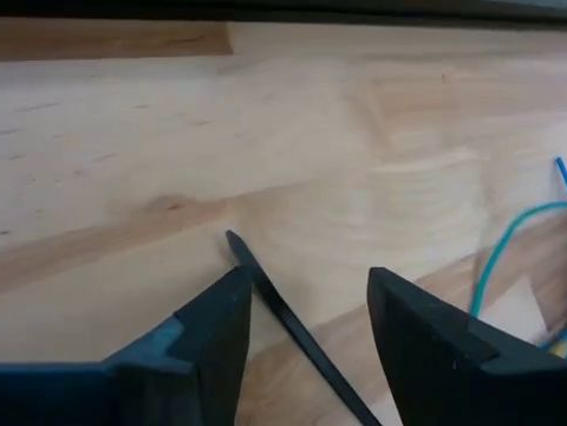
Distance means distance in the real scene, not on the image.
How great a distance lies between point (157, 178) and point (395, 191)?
9.1 cm

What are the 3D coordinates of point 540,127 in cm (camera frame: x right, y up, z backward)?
(13.8, 4.6, -20.7)

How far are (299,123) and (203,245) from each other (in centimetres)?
5.6

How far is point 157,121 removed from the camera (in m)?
0.110

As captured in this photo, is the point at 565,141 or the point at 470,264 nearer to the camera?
the point at 470,264

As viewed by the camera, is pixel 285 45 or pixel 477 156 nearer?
pixel 285 45

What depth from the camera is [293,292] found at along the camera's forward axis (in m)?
0.118

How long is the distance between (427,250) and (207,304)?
4.00 inches

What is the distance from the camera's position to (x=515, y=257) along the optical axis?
0.564ft

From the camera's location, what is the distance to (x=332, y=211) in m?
0.134

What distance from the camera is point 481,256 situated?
0.163 meters

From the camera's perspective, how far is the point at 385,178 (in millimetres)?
150

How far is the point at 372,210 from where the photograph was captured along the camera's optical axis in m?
0.143

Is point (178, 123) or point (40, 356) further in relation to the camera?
point (178, 123)

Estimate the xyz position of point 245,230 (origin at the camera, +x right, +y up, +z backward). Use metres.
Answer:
(-0.012, -0.005, -0.115)

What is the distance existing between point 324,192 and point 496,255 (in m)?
0.089

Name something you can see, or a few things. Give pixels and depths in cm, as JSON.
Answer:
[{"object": "thin black strip", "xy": [289, 320], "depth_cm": 11.4}]

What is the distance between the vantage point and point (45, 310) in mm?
87
